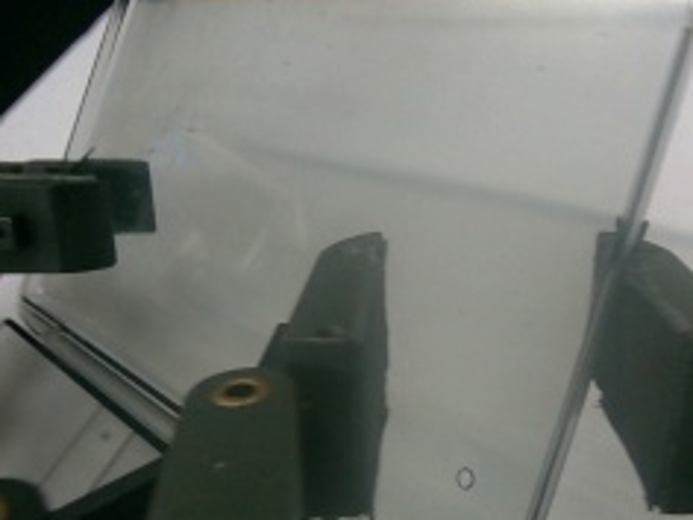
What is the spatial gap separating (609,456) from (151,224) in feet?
0.518

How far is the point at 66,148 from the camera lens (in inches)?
15.35

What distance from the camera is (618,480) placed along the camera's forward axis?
12.5 centimetres

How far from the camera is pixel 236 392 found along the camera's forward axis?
0.073 m

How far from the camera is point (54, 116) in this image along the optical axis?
1.431 ft

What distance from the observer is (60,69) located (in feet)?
1.608

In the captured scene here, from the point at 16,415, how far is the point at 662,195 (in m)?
0.238

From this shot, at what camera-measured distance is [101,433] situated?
223mm

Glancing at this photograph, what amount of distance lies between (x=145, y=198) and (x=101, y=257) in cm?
3.9

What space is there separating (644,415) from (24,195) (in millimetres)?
156

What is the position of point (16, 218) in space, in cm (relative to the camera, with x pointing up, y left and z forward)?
(1.0, 8.1, 17.4)

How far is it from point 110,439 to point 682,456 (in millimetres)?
194

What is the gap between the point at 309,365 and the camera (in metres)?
0.072

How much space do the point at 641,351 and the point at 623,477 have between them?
6.2cm

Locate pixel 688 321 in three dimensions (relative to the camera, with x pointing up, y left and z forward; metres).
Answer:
(-0.007, -0.040, 0.069)

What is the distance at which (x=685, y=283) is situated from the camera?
78mm

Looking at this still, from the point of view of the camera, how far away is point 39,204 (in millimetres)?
172

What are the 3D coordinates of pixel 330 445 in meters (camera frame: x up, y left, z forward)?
(-0.021, 0.002, 0.073)
